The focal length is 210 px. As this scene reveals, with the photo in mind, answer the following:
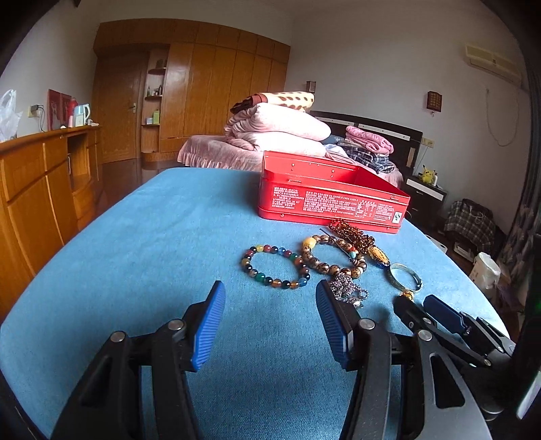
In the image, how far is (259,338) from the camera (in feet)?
0.428

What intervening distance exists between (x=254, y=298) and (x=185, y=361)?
4.15 inches

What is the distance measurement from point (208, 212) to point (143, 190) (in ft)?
0.562

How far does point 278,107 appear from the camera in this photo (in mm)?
1138

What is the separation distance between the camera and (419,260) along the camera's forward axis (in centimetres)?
24.6

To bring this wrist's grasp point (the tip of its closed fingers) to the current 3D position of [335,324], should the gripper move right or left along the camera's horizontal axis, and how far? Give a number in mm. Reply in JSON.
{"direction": "right", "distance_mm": 28}

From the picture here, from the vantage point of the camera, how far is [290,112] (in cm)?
119.1

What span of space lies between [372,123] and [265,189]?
2840mm

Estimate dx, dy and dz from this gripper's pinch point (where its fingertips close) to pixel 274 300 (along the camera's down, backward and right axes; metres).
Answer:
(0.023, -0.034, 0.004)

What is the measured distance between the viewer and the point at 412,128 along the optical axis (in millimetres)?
1911

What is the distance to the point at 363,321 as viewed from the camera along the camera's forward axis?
75 mm

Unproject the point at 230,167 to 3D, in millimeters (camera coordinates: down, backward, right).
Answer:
(-403, -1263, -252)

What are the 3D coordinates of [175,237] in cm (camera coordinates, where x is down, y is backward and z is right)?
(0.8, -22.4, -10.9)

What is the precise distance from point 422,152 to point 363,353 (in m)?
2.766

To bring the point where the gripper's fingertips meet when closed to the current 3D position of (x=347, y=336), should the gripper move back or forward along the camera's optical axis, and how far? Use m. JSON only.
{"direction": "back", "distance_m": 0.061}

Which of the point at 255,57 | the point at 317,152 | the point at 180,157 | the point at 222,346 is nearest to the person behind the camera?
the point at 222,346

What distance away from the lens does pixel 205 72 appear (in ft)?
8.454

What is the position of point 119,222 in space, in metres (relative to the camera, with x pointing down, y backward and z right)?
(-0.011, -0.231, -0.208)

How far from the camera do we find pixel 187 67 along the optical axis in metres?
2.365

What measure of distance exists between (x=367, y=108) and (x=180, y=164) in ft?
9.176

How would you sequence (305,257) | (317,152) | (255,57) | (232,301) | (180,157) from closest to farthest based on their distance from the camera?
(232,301) < (305,257) < (317,152) < (180,157) < (255,57)

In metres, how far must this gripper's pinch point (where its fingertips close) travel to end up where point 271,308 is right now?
0.037

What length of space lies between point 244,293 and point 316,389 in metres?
0.097

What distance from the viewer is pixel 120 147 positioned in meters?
2.770

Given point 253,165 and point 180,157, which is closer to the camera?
point 253,165

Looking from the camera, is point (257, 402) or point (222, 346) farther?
point (222, 346)

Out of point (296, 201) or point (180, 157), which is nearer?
point (296, 201)
